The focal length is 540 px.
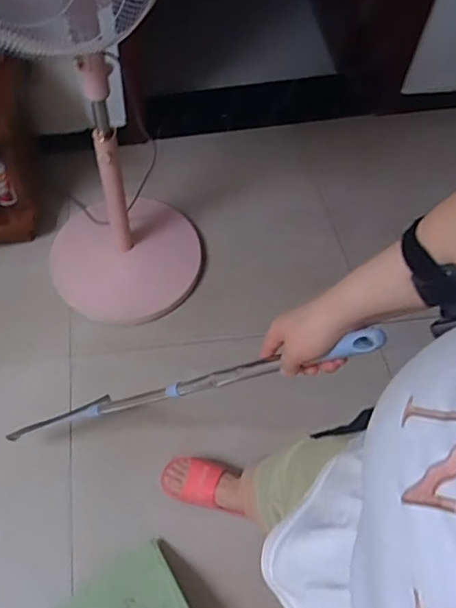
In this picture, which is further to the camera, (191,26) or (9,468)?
(191,26)

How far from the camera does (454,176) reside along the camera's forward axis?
2.002 m

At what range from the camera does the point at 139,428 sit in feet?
4.355

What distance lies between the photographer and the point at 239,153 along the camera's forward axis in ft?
6.353

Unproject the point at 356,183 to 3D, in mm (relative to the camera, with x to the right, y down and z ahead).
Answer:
(423, -426, 1941)

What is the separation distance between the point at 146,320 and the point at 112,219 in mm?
300

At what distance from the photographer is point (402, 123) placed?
1898mm

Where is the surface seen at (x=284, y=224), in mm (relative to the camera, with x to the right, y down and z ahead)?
(159, -250, 1684)

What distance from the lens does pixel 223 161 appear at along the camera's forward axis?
6.393ft

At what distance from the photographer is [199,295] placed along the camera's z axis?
1511mm

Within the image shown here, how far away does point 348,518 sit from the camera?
1.334ft

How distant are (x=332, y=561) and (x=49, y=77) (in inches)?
70.21

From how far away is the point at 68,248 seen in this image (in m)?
1.522

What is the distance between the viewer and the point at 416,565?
0.832 ft

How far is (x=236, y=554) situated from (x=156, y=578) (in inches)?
7.30

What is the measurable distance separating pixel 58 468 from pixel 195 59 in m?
1.500

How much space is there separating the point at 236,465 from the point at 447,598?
1.126 metres

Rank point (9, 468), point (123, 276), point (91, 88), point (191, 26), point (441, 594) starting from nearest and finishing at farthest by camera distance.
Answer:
1. point (441, 594)
2. point (91, 88)
3. point (9, 468)
4. point (123, 276)
5. point (191, 26)

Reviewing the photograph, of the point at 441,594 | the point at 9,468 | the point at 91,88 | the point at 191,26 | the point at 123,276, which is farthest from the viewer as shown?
the point at 191,26

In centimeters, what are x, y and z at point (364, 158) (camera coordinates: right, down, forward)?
(45.0, -50.9, 193.1)

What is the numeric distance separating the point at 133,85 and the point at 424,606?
211.6 cm

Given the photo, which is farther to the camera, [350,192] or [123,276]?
[350,192]

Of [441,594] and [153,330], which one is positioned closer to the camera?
[441,594]
